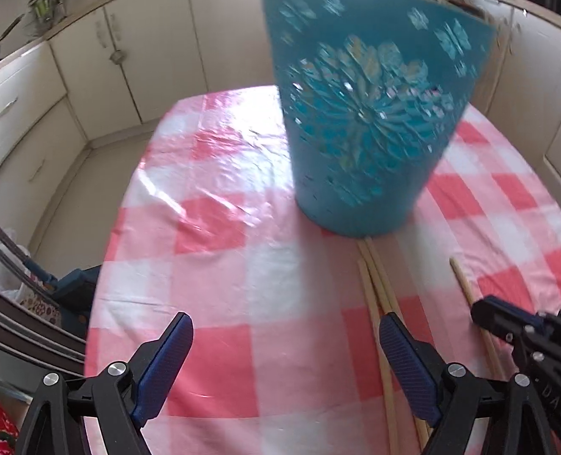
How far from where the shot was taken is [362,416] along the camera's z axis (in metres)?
0.11

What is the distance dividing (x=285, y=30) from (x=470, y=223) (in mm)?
207

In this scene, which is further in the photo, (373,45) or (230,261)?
(230,261)

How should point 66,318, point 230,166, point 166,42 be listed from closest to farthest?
point 230,166 < point 66,318 < point 166,42

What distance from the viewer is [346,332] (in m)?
0.14

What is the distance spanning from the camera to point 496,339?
12.2cm

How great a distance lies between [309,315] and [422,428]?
101mm

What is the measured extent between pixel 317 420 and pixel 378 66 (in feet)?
0.56

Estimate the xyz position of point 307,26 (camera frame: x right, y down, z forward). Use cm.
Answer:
(1.1, -8.3, 8.3)

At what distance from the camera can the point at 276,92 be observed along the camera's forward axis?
342 millimetres

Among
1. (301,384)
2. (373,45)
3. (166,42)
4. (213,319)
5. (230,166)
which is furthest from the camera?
(166,42)

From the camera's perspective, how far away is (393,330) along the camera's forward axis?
0.09 metres

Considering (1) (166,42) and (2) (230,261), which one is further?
(1) (166,42)

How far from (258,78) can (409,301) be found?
1.11m

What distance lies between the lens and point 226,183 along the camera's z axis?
0.742ft

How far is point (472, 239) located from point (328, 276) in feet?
0.43

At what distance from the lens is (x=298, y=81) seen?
0.363 feet

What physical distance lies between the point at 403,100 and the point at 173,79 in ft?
3.84

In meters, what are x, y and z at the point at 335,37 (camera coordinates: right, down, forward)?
(0.021, -0.075, 0.081)

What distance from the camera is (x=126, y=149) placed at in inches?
42.97

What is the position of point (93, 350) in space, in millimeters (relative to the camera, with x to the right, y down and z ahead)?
(-132, 83, 132)

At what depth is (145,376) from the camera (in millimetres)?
65
